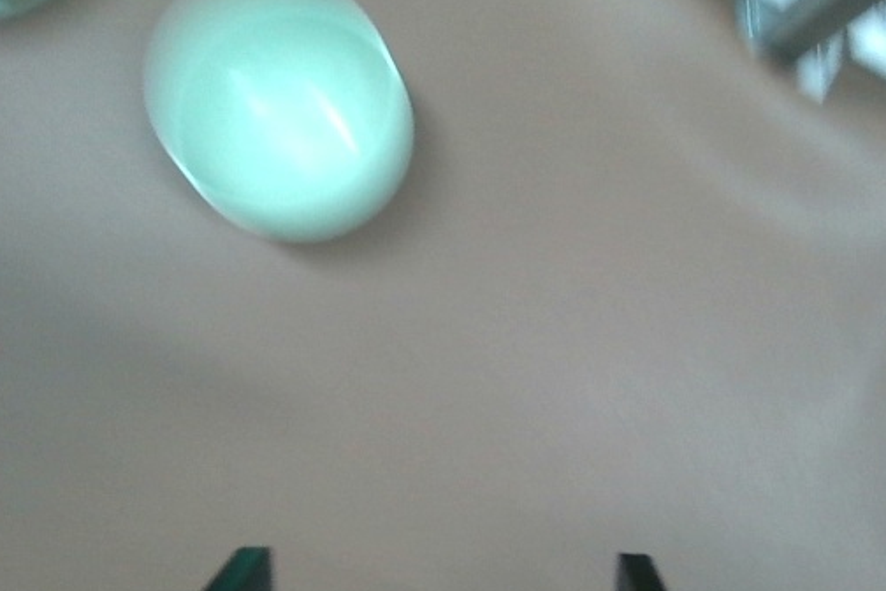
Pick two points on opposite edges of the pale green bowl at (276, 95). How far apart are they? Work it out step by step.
True span ≈ 13.6 cm
Edge pixels: (181, 170), (380, 37)
Span in the image = √((380 − 181)² + (170 − 37)²) = 239 px
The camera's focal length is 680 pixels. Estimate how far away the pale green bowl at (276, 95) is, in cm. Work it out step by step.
Depth = focal length × true span ÷ span in the image = 680 × 13.6 ÷ 239 = 38.7 cm
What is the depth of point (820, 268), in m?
0.48
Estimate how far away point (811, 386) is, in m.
0.48
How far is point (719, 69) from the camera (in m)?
0.47
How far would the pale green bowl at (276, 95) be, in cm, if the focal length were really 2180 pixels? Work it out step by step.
Depth = focal length × true span ÷ span in the image = 2180 × 13.6 ÷ 239 = 124.1 cm
